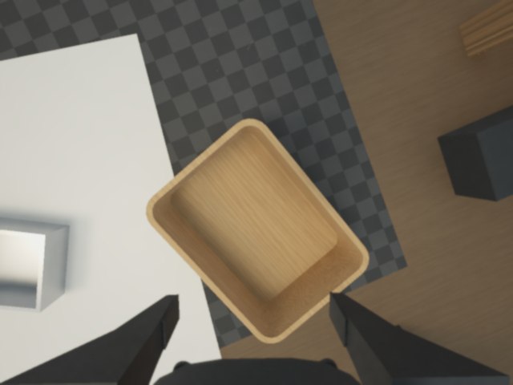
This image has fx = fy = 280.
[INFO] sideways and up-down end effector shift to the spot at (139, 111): Left by 5 inches; up by 5 inches
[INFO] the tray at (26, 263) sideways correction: Left by 11 inches
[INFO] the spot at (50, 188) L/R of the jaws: Left
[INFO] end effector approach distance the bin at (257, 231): 9 inches
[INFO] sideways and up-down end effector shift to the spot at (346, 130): Right by 5 inches; up by 4 inches
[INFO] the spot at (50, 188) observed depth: 13 inches
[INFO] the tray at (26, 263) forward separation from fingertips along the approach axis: 8 inches
